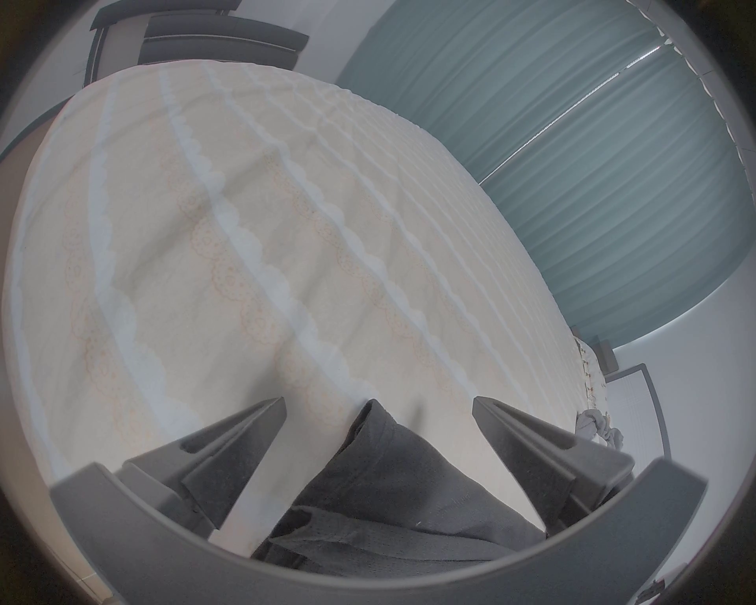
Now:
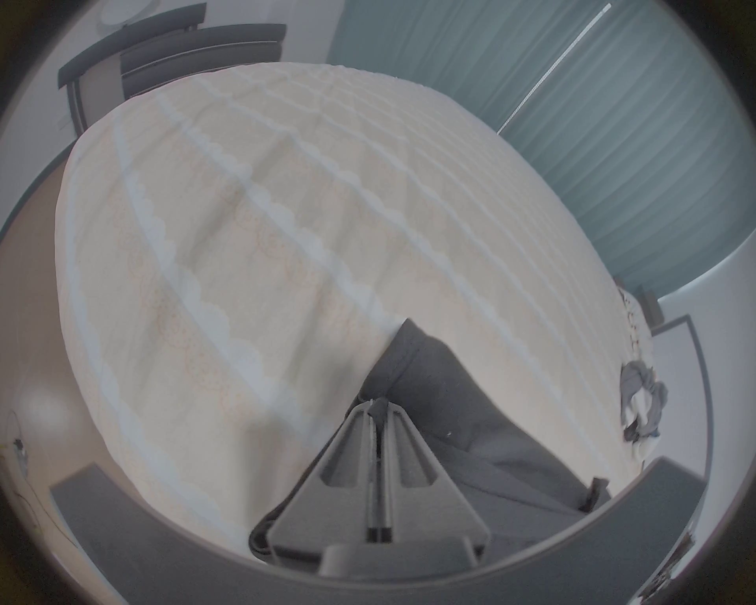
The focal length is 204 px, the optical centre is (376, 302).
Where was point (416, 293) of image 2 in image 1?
[388, 357]
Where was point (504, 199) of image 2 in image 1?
[480, 253]
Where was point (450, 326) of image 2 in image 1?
[420, 393]
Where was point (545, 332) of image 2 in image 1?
[510, 392]
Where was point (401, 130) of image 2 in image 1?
[392, 169]
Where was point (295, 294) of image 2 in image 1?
[248, 350]
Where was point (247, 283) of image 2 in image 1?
[192, 328]
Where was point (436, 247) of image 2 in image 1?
[413, 304]
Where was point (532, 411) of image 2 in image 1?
[494, 474]
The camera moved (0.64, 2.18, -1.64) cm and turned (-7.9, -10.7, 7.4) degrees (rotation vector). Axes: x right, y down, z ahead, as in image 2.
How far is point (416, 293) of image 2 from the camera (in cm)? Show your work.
Same point in image 1: (388, 357)
Lens distortion: small
With the camera's turn undone = (388, 357) rotated by (7.9, 10.7, -7.4) degrees = (432, 325)
Shift in y = 325 - 293 = 32 px
Pixels from centre = 325 - 302 = 23 px
Depth = (focal length * move down - pixels from centre * move ahead) / shift = (204 * 2.18 - 23 * (-1.64)) / 32 = (444.72 - (-37.72)) / 32 = 482.44 / 32 = 15.1 cm
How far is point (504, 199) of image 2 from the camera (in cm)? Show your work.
Same point in image 1: (480, 253)
Lens distortion: too large to triangulate
Estimated depth ~ 30.6 cm
